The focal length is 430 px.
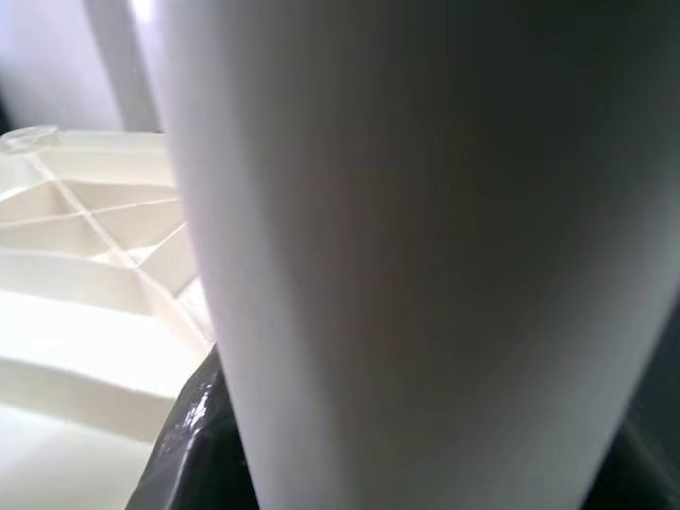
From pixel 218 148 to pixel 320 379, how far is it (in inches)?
1.25

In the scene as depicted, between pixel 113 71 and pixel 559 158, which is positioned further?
pixel 113 71

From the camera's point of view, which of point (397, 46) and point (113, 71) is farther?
point (113, 71)

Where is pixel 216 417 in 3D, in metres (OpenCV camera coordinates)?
(-0.017, 0.024, 0.061)

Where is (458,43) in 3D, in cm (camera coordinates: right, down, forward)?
(1.1, -1.9, 4.0)

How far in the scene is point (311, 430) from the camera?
6.1 cm

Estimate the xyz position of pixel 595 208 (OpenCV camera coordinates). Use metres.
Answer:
(0.027, -0.004, 0.046)

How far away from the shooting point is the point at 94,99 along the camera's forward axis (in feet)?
2.741

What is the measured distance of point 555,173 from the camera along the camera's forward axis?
0.044m

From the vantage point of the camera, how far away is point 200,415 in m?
0.060

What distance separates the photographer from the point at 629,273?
5.1 cm

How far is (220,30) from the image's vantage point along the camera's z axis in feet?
0.139

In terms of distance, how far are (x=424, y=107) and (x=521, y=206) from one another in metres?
0.014

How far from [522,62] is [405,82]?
0.011 metres

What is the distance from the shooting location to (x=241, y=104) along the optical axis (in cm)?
4.6

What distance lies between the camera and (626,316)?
5.5 centimetres

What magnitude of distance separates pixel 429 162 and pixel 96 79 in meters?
0.957

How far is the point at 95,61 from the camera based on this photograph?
31.73 inches
